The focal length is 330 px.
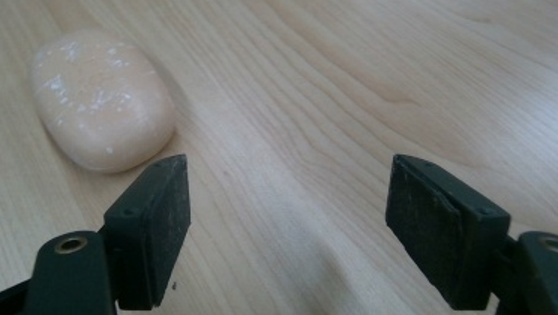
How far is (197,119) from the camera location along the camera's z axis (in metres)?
0.172

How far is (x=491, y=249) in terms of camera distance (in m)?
0.072

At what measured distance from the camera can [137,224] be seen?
0.216ft

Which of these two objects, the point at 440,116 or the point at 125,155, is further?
the point at 440,116

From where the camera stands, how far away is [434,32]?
215mm

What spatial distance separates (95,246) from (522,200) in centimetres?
17.9

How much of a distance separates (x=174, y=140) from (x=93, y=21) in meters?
0.112

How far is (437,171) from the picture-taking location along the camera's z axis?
0.291 ft

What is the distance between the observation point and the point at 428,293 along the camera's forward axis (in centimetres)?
13.4

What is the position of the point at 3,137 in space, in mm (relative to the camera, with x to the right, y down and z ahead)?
(-143, -11, 161)

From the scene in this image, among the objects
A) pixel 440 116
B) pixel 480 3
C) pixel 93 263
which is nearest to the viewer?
pixel 93 263

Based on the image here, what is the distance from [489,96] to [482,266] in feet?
0.494

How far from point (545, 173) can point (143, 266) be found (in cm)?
18.9

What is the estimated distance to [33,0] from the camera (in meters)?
0.214

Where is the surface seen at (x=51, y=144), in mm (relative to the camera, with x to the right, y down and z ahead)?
(-116, -7, 160)

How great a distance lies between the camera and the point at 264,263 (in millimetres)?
136

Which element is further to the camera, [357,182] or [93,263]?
[357,182]

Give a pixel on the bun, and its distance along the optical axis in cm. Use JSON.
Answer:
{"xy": [101, 98], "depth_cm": 14.3}
